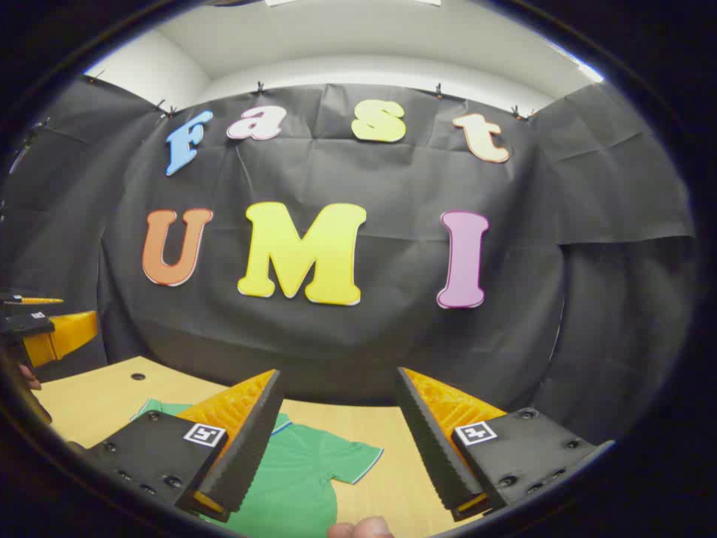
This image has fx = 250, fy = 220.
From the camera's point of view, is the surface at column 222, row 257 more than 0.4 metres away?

yep

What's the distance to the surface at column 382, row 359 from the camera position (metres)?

0.632 metres

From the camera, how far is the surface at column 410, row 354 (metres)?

0.638 metres

